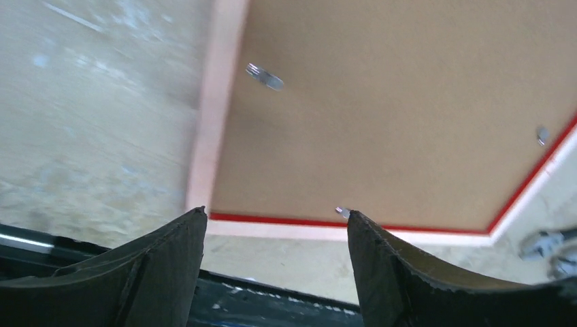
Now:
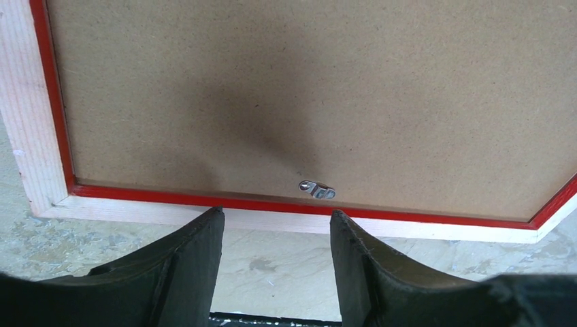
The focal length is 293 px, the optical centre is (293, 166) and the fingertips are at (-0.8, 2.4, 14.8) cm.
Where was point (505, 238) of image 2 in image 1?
[467, 242]
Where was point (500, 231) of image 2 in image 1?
[464, 238]
